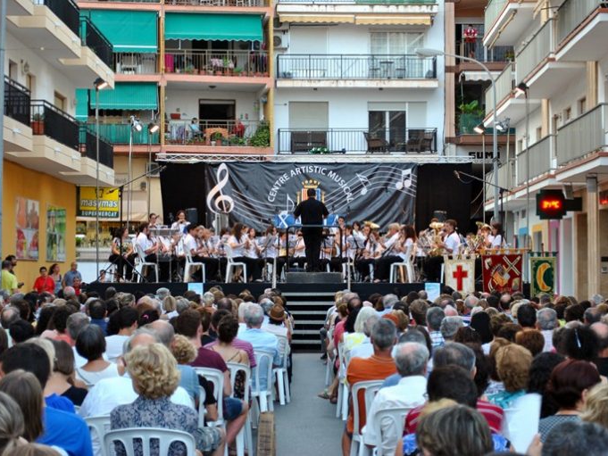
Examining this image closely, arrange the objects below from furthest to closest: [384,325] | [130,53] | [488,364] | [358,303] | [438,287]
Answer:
[130,53] → [438,287] → [358,303] → [384,325] → [488,364]

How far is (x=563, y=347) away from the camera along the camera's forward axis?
9.19 metres

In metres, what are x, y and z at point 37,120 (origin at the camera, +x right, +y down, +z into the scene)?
(-6.36, -2.57, 28.03)

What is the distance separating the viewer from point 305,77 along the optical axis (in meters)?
49.4

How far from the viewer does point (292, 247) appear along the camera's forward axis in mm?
28939

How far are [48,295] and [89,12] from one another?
98.7 ft

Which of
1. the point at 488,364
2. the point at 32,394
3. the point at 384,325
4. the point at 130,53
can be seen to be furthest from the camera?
the point at 130,53

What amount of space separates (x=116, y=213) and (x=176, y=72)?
7.80m

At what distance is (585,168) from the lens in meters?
26.7

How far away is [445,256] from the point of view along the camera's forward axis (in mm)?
24831

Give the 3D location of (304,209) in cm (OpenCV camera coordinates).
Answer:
(2, -40, 2519)

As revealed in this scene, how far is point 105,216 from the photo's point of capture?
4353 cm

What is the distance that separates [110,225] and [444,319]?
3798 centimetres

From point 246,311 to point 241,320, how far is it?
1492 millimetres

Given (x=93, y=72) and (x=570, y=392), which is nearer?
(x=570, y=392)

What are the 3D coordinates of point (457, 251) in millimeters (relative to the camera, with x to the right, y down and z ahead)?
(3437, 519, 26283)

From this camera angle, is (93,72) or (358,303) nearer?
(358,303)

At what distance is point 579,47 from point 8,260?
45.7ft

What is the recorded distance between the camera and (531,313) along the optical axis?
12.8 metres

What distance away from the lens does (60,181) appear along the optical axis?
35.1m

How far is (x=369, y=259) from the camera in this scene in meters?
28.0

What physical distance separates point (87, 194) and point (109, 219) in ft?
13.0

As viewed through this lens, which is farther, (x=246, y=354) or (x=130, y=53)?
(x=130, y=53)
